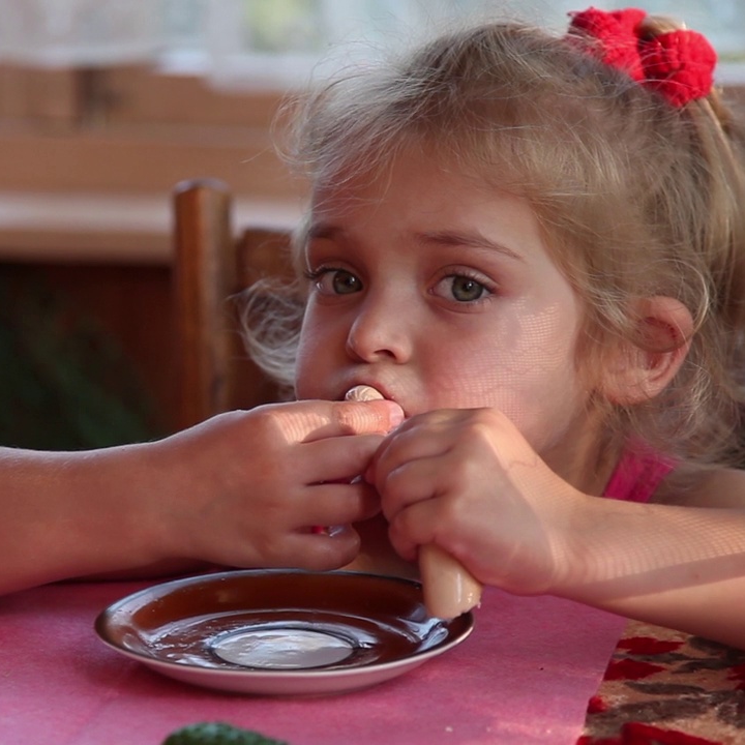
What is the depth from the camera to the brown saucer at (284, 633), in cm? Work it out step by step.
Edge pixels: (94, 628), (474, 628)
Physical size across the view ~ 16.8 cm
Size in the image = 474 - 94 = 380 px
Focal length ~ 3350 px
Distance = focal length * physical size / size in the image = 3350 * 16.8 / 380 = 148.1 cm
